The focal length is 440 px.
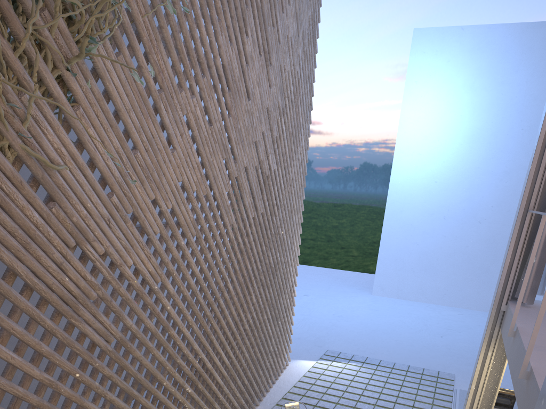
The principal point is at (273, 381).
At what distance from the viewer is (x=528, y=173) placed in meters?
2.32

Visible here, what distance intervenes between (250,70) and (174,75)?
890 millimetres

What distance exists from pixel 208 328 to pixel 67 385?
1.46m

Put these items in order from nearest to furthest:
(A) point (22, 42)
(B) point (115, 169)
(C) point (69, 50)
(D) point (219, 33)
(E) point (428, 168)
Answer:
1. (A) point (22, 42)
2. (C) point (69, 50)
3. (B) point (115, 169)
4. (D) point (219, 33)
5. (E) point (428, 168)

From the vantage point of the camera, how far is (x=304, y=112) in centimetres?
396

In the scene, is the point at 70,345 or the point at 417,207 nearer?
the point at 70,345

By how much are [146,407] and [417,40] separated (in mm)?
8250

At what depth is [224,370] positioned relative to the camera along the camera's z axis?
310 centimetres

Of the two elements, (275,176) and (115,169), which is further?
(275,176)

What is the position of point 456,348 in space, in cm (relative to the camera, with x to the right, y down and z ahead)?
(258, -46, 617)

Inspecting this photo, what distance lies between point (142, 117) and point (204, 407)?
1.66 meters

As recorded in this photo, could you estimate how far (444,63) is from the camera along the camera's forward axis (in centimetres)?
720

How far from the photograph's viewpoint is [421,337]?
650cm

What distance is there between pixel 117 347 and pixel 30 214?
0.72 m

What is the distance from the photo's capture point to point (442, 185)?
7.82m

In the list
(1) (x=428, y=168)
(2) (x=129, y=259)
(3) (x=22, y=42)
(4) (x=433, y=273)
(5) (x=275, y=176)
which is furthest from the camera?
(4) (x=433, y=273)

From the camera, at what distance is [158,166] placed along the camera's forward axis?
6.12 feet

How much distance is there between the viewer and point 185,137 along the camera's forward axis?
2.04m

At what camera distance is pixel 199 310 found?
269cm

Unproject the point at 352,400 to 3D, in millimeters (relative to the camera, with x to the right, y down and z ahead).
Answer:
(798, 201, 4393)

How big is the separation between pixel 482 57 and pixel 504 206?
2.32m

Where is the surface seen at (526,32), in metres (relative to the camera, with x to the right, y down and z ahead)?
(3.86, -5.31, 6.69)
